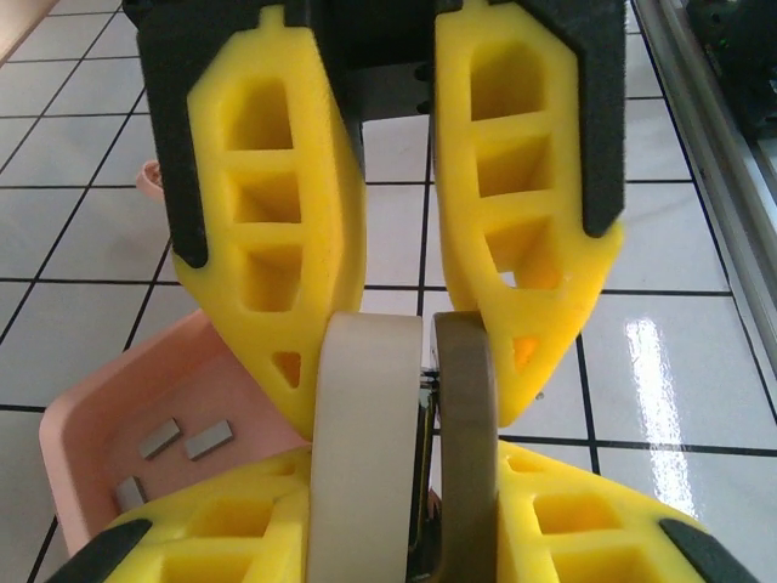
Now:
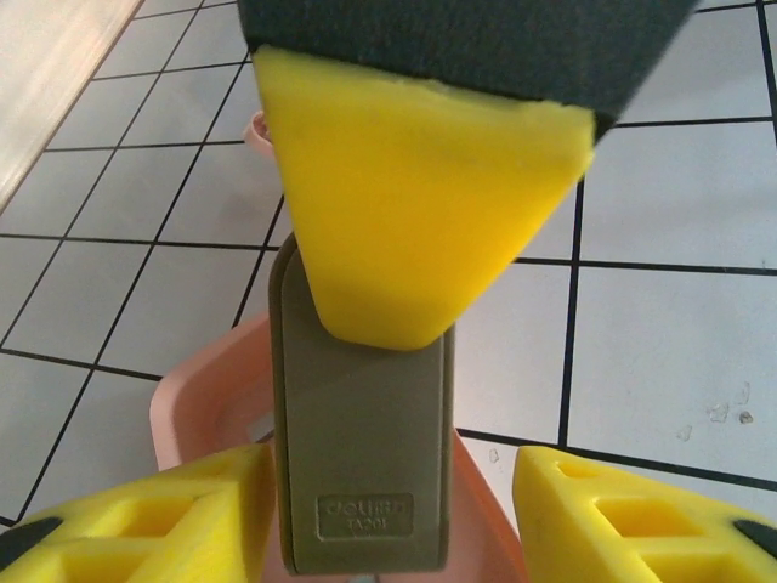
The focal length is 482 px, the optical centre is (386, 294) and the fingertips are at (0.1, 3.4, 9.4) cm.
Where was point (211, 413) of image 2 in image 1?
[101, 436]
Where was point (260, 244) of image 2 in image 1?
[149, 279]
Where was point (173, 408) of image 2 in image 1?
[63, 432]
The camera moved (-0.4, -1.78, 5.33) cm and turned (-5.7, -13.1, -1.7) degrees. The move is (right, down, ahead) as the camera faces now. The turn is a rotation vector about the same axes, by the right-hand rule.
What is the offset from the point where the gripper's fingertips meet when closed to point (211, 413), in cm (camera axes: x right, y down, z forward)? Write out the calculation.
Same point in image 1: (101, 436)
Lens distortion: small
Corrected for the turn = (101, 436) rotated by (5.7, 13.1, 1.7) degrees = (236, 368)
Disparity in y = 368 - 413 = -45 px
Pixels from centre = 368 - 294 = 74 px
Depth = (focal length × move down - pixels from centre × move ahead) / disparity = (482 × (-1.78) - 74 × 5.33) / (-45) = (-857.96 - 394.42) / (-45) = -1252.38 / (-45) = 27.8 cm
Right of the camera = (x - centre x) × depth / focal length = (211 - 386) × 27.8 / 482 = -10.1 cm
Down from the camera = (y - centre y) × depth / focal length = (413 - 294) × 27.8 / 482 = 6.9 cm
From the fingertips = (right, down, depth) - fingertips = (-10.1, 6.9, 27.8) - (0.1, 3.4, 9.4) = (-10.2, 3.5, 18.4) cm
Would closing now pinch that exact spot? no
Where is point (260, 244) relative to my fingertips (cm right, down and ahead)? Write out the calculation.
Same point in image 1: (149, 279)
Lens distortion: small
Corrected for the turn = (149, 279) rotated by (5.7, 13.1, 1.7) degrees = (274, 229)
Disparity in y = 229 - 244 = -15 px
Pixels from centre = 229 - 294 = -65 px
Depth = (focal length × move down - pixels from centre × move ahead) / disparity = (482 × (-1.78) - (-65) × 5.33) / (-15) = (-857.96 - (-346.45)) / (-15) = -511.51 / (-15) = 34.1 cm
Right of the camera = (x - centre x) × depth / focal length = (260 - 386) × 34.1 / 482 = -8.9 cm
Down from the camera = (y - centre y) × depth / focal length = (244 - 294) × 34.1 / 482 = -3.5 cm
From the fingertips = (right, down, depth) - fingertips = (-8.9, -3.5, 34.1) - (0.1, 3.4, 9.4) = (-9.0, -6.9, 24.7) cm
Would closing now pinch that exact spot? no
